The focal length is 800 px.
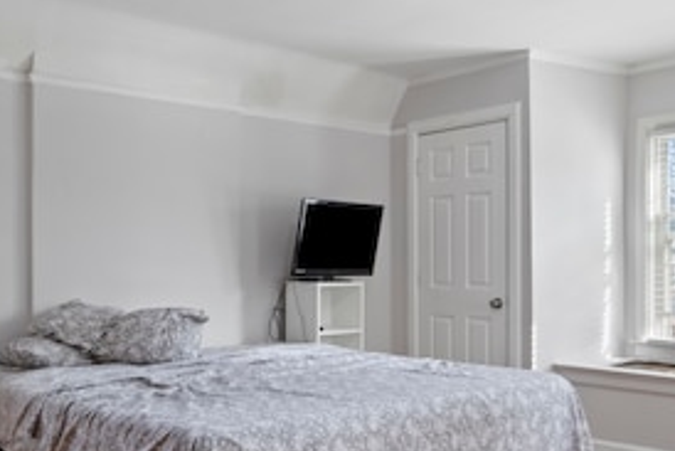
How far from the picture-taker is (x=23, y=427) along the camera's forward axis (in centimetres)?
314

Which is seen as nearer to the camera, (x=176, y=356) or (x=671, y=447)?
(x=176, y=356)

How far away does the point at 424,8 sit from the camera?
14.2 feet

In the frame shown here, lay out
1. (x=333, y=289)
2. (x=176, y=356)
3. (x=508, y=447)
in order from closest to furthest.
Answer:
(x=508, y=447) < (x=176, y=356) < (x=333, y=289)

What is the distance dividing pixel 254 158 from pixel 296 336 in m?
1.21

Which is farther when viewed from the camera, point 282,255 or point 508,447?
point 282,255

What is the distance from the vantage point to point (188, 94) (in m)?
4.89

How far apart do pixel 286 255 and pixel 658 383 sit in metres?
2.43

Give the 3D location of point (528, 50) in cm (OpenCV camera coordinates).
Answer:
(117, -107, 509)

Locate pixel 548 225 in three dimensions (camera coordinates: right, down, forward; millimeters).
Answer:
(1314, 11, 5118)

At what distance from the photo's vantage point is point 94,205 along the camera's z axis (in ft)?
14.6

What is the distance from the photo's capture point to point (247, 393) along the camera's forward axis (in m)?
3.06

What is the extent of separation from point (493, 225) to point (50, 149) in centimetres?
278

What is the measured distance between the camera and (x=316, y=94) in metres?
5.48

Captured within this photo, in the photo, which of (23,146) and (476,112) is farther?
(476,112)

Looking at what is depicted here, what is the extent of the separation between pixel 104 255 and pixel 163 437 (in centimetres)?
225

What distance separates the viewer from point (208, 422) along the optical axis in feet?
8.12

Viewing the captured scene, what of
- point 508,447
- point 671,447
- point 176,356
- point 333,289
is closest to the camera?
point 508,447

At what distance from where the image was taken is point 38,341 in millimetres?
3873

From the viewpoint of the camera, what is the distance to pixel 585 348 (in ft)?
17.4

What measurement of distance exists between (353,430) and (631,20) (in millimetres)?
3063

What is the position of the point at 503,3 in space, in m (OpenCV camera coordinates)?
(0.85, -1.14, 4.26)

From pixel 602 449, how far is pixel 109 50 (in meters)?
3.81
